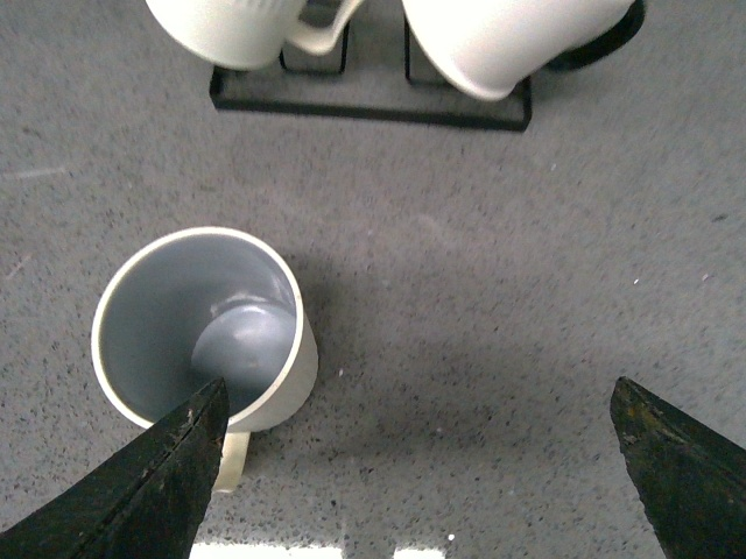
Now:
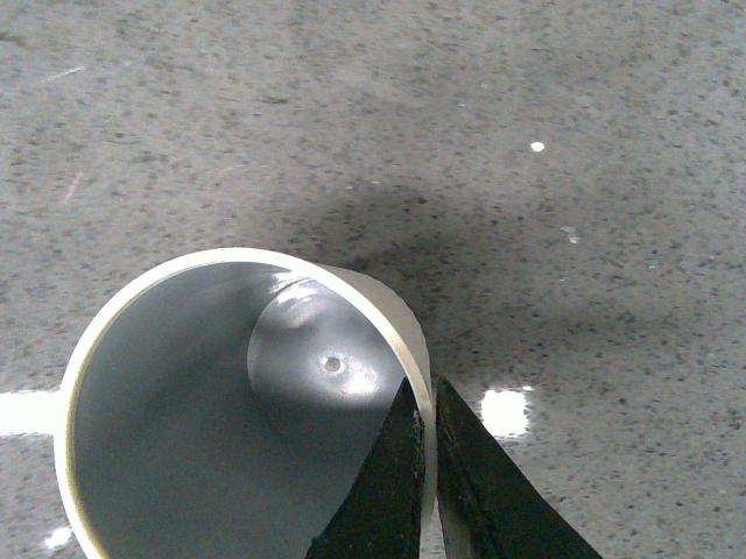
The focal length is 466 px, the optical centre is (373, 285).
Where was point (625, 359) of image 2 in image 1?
[416, 367]
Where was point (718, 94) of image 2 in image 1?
[474, 214]
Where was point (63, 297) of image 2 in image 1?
[17, 299]
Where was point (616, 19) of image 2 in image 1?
[418, 168]
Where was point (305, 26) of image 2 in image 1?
[234, 149]
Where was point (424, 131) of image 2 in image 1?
[299, 216]
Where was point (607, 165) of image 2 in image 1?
[410, 246]
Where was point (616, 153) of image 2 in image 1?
[415, 239]
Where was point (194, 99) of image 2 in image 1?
[152, 181]
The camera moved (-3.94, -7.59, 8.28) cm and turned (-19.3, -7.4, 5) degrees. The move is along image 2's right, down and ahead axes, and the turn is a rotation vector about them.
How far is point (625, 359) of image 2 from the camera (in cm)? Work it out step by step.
In image 1: (416, 367)
Lens distortion: small
With the camera's turn undone = (416, 367) rotated by (19.3, 7.4, -5) degrees = (478, 202)
Shift in y = 202 - 359 = -157 px
Pixels from centre = 202 - 285 = -83 px
Depth = (focal length * move down - pixels from centre * move ahead) / shift = (466 * (-7.59) - (-83) * 8.28) / (-157) = (-3536.94 - (-687.24)) / (-157) = -2849.7 / (-157) = 18.2 cm
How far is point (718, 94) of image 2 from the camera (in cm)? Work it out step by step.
In image 1: (474, 214)
Lens distortion: small
With the camera's turn undone = (474, 214) rotated by (19.3, 7.4, -5) degrees = (542, 17)
Shift in x = 542 - 718 = -176 px
Pixels from centre = 542 - 373 = 169 px
Depth = (focal length * move right - pixels from centre * move ahead) / shift = (466 * (-3.94) - 169 * 8.28) / (-176) = (-1836.04 - 1399.32) / (-176) = -3235.36 / (-176) = 18.4 cm
